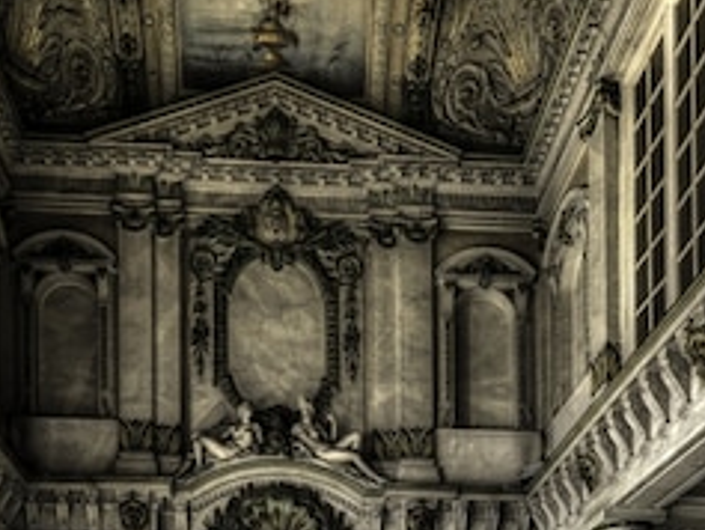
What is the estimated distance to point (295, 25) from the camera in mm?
22152

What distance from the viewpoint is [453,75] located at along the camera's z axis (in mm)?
22458

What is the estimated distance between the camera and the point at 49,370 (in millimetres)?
21687

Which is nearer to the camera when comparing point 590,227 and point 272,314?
point 590,227

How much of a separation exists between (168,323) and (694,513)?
8626 mm

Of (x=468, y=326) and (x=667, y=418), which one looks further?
(x=468, y=326)

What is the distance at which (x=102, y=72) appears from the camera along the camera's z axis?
22373 millimetres

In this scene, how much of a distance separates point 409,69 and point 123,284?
5016mm

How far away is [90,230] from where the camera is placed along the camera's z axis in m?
22.1

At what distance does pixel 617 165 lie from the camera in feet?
57.4

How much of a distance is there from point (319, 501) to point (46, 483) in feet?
12.0

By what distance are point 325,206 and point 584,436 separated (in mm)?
6821

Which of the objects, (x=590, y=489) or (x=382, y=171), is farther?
(x=382, y=171)

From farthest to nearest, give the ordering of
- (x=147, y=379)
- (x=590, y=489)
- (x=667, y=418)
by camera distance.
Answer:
(x=147, y=379)
(x=590, y=489)
(x=667, y=418)

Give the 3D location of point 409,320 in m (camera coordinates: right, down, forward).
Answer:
(0.80, 0.78, 21.94)

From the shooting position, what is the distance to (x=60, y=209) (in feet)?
72.4

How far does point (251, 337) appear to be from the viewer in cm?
2201

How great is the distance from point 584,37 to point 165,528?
8.56 metres

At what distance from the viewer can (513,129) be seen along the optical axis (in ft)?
74.3

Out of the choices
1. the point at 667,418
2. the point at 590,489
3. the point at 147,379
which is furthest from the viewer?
the point at 147,379

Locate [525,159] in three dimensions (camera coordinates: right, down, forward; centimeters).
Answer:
(244, -148, 2219)

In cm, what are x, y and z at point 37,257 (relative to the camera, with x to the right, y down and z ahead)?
(-434, -9, 2180)

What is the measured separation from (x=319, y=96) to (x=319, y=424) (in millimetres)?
4641
